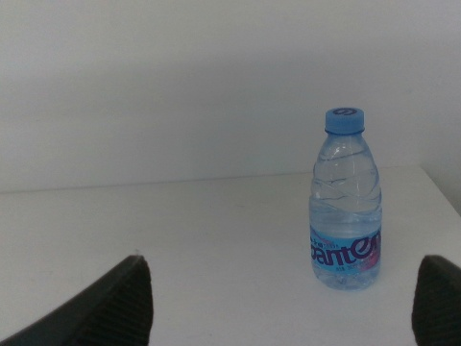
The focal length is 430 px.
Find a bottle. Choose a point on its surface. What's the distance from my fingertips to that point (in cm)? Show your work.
Where the fingertips would meet: pixel (284, 289), depth ~ 11.9 cm
Bottle: pixel (347, 193), depth ~ 36.8 cm
Forward = object depth - fingertip depth = 36.8 - 11.9 = 24.9 cm
Right of the fingertips ~ 6.7 cm
Down from the fingertips ~ -1.4 cm
Distance = sqrt(forward**2 + right**2 + down**2) = sqrt(24.9**2 + 6.7**2 + (-1.4)**2) = 25.8 cm
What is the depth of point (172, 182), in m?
0.668
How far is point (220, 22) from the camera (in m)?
0.574
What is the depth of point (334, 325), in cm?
37.3
